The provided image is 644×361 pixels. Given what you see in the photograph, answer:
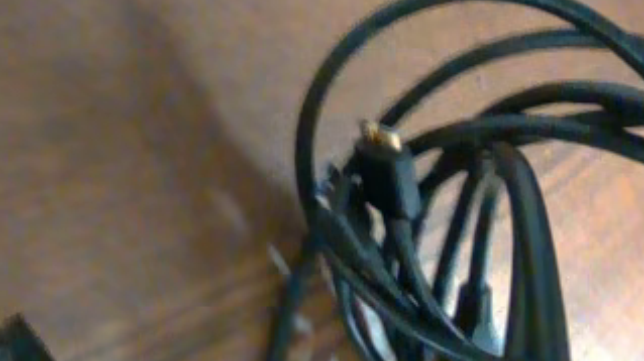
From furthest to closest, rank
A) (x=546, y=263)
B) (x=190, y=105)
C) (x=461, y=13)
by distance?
(x=461, y=13), (x=190, y=105), (x=546, y=263)

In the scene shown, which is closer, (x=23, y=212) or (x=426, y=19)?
(x=23, y=212)

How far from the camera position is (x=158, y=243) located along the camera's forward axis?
0.178 m

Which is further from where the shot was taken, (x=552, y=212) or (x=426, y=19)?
(x=552, y=212)

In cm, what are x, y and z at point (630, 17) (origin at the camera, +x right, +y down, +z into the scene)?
(19.6, -10.5, 43.0)

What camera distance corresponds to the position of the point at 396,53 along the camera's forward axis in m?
0.263

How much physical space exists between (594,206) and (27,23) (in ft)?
0.933

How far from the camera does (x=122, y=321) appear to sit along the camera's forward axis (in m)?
0.166

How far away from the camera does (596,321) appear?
321mm

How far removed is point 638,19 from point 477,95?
0.686 feet

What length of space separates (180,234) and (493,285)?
0.465 feet

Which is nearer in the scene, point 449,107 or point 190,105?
point 190,105

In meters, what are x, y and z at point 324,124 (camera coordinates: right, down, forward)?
(0.000, -0.020, 0.228)

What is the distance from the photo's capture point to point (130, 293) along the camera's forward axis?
0.169 metres

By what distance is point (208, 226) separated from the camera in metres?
0.189

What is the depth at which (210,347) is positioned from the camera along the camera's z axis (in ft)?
0.597

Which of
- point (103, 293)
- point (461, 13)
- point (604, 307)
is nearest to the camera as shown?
point (103, 293)

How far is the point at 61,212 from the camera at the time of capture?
0.529ft

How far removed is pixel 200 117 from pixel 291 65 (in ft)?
0.146

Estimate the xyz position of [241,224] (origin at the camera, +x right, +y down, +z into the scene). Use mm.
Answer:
(-25, 13, 197)

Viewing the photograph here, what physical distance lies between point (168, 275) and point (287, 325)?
0.137 ft

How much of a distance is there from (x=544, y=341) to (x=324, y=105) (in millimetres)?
124

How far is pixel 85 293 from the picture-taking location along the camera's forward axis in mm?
161
